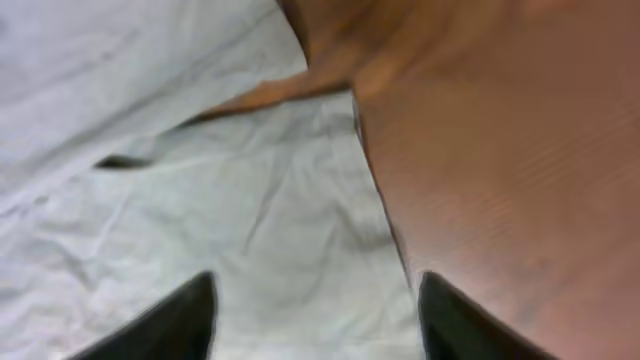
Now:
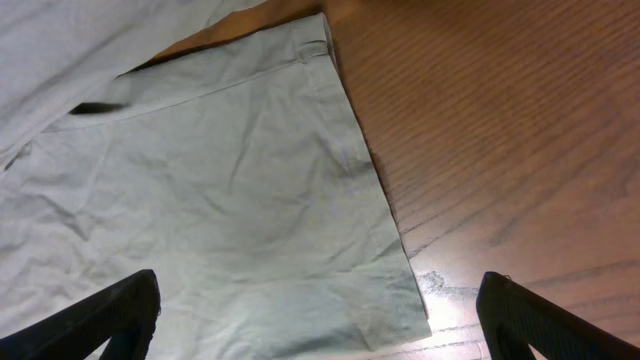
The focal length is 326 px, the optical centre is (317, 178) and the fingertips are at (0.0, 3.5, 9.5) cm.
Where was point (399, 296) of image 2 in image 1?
out of view
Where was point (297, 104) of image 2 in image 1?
[320, 175]
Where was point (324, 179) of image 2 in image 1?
[342, 248]
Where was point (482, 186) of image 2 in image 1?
[502, 266]
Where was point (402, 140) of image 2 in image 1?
[424, 216]
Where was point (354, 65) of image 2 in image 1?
[379, 139]
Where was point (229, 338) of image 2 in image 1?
out of view
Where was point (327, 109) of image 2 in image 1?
[349, 182]
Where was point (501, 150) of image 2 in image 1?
[523, 233]
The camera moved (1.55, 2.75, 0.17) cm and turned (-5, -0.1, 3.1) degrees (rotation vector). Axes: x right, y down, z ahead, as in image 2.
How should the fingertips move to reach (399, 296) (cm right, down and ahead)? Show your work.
Match in image 1: out of view, so can't triangulate
Depth by eye ≈ 24.2 cm
Right of the camera = (x - centre x) × depth / focal length = (399 - 317) × 24.2 / 326 = 6.1 cm
Down from the camera = (y - centre y) × depth / focal length = (296 - 178) × 24.2 / 326 = 8.8 cm
Offset = (right, down, depth) - fingertips = (6.1, 8.8, 24.2) - (0.0, 3.5, 9.5) = (6.1, 5.3, 14.7) cm
Would closing now pinch that exact spot? no
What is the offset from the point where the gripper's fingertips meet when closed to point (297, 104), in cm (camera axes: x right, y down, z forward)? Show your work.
Match in image 1: (320, 175)
Lens distortion: small
Without the rotation = (320, 175) rotated by (5, 0.1, -3.1) degrees = (320, 146)
Parallax in y = 146 - 104 = 42 px
Pixels from centre = 146 - 178 = -32 px
Depth = (focal length × move down - pixels from centre × move ahead) / parallax = (326 × 2.75 - (-32) × 0.17) / 42 = (896.5 - (-5.44)) / 42 = 901.94 / 42 = 21.5 cm
Right of the camera = (x - centre x) × depth / focal length = (297 - 317) × 21.5 / 326 = -1.3 cm
Down from the camera = (y - centre y) × depth / focal length = (104 - 178) × 21.5 / 326 = -4.9 cm
Offset = (right, down, depth) - fingertips = (-1.3, -4.9, 21.5) - (0.0, 3.5, 9.5) = (-1.3, -8.4, 12.0) cm
Would closing now pinch that exact spot? no
